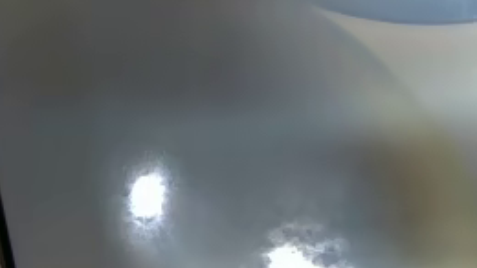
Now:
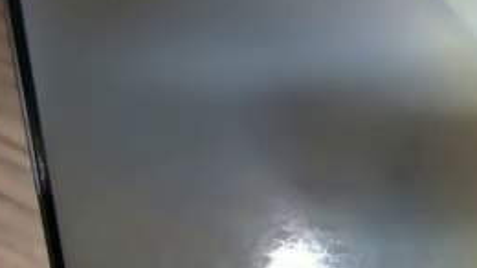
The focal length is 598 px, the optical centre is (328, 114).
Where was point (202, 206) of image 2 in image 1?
out of view
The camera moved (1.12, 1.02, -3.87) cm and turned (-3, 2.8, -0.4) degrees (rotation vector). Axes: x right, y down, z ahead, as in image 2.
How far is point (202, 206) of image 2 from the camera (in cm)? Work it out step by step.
In image 1: out of view, so can't triangulate
Depth ≈ 7.7 cm
